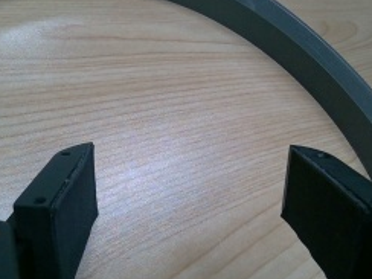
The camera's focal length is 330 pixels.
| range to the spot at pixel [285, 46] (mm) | 193 |
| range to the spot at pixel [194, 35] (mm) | 174 |
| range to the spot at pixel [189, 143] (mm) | 136 |
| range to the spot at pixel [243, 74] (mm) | 178 |
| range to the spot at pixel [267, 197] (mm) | 142 |
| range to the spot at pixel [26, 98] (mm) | 112 |
